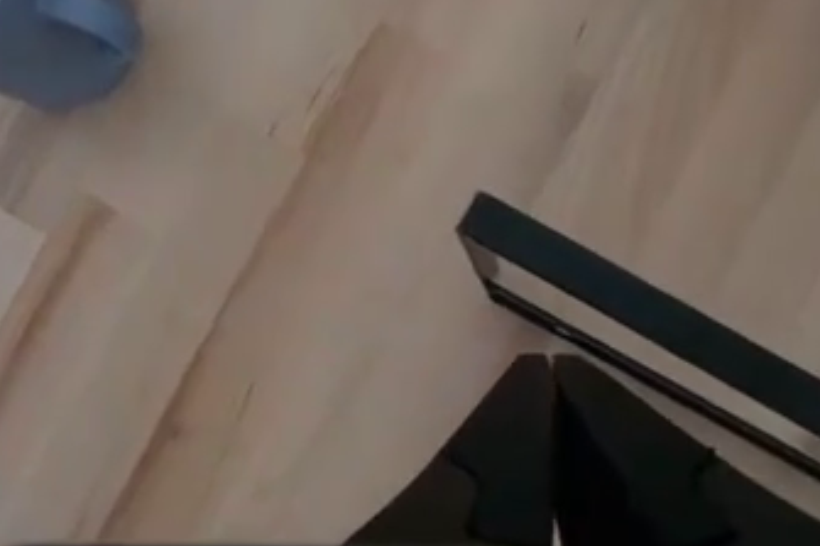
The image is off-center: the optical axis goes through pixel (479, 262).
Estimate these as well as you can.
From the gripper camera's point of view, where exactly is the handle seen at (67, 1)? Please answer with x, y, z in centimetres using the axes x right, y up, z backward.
(-15.6, 9.9, -29.9)
